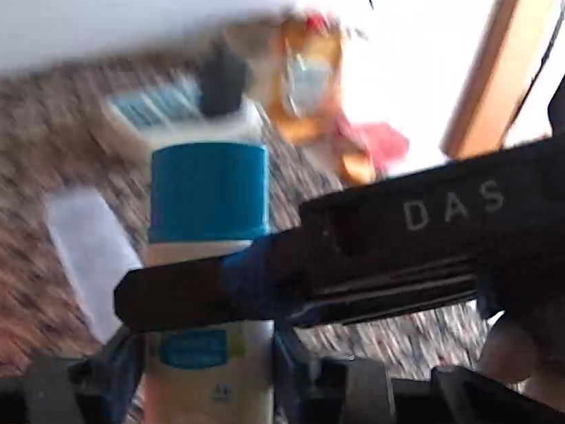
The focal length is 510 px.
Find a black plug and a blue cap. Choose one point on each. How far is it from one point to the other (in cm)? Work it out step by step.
Black plug: at (223, 83), depth ≈ 51.1 cm
Blue cap: at (209, 193), depth ≈ 13.4 cm
Offset in the image plane ≈ 12.5 cm
Depth offset = 51.1 − 13.4 = 37.7 cm
Distance = √(offset in the image plane² + depth offset²) = √(12.5² + 37.7²) = 39.7 cm
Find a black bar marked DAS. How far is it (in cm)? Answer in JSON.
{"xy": [444, 234], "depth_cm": 9.1}
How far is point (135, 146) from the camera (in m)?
0.504
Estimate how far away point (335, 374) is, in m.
0.104
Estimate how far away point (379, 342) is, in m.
0.379
